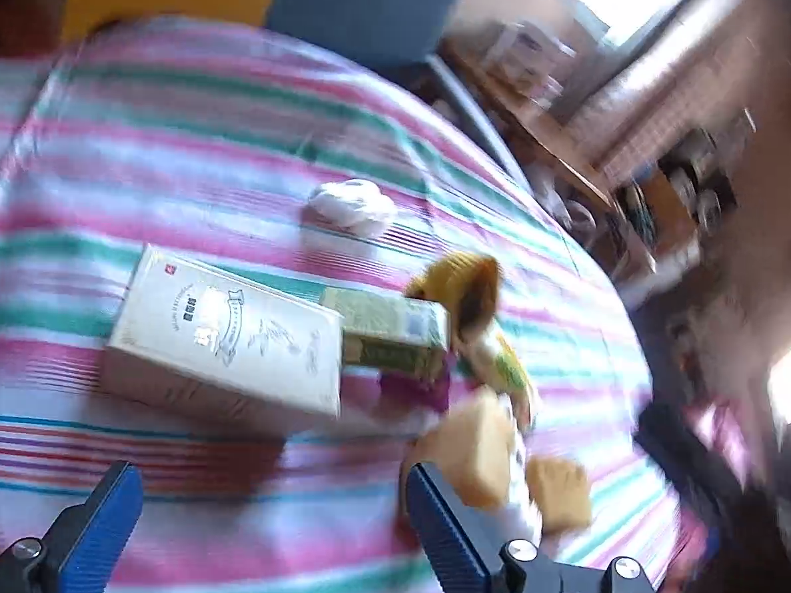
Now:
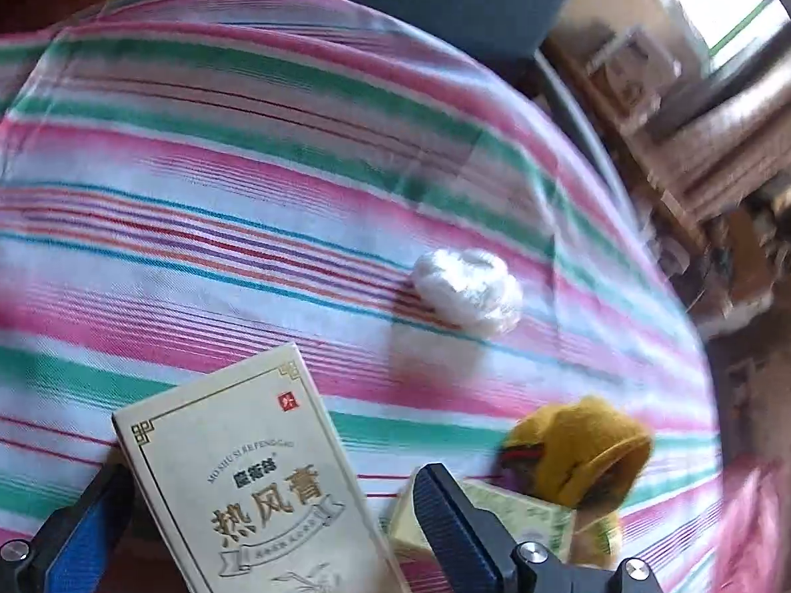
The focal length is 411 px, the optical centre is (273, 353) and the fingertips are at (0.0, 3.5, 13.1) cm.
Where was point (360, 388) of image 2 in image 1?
[283, 262]
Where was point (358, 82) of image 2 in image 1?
[268, 86]
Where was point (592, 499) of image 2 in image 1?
[468, 319]
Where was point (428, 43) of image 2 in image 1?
[318, 56]
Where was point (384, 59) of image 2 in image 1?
[284, 70]
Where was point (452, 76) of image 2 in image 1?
[333, 76]
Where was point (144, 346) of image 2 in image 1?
[145, 236]
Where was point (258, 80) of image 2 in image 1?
[200, 89]
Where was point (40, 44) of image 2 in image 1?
[44, 70]
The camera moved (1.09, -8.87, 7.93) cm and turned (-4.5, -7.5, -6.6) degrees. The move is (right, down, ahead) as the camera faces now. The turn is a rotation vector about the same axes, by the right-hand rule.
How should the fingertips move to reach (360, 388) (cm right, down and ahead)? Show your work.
Same point in image 1: (283, 262)
Lens distortion: small
Corrected for the turn = (283, 262) rotated by (4.5, 7.5, 6.6) degrees = (351, 231)
Shift in y = 231 − 388 = -157 px
Pixels from centre = 231 − 353 = -122 px
Depth = (focal length × move down − pixels from centre × move ahead) / shift = (411 × (-8.87) − (-122) × 7.93) / (-157) = (-3645.57 − (-967.46)) / (-157) = -2678.11 / (-157) = 17.1 cm
Right of the camera = (x − centre x) × depth / focal length = (360 − 273) × 17.1 / 411 = 3.6 cm
Down from the camera = (y − centre y) × depth / focal length = (388 − 353) × 17.1 / 411 = 1.5 cm
Offset = (right, down, depth) − fingertips = (3.6, 1.5, 17.1) − (0.0, 3.5, 13.1) = (3.6, -2.0, 4.0) cm
Is that point where the fingertips would close? no
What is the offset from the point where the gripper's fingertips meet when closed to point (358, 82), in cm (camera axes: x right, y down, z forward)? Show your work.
Same point in image 1: (268, 86)
Lens distortion: too large to triangulate
Depth by eye ≈ 18.5 cm
Right of the camera ≈ 4.7 cm
Down from the camera ≈ -14.7 cm
Offset = (right, down, depth) − fingertips = (4.7, -14.7, 18.5) − (0.0, 3.5, 13.1) = (4.7, -18.2, 5.4) cm
Is that point where the fingertips would close? no
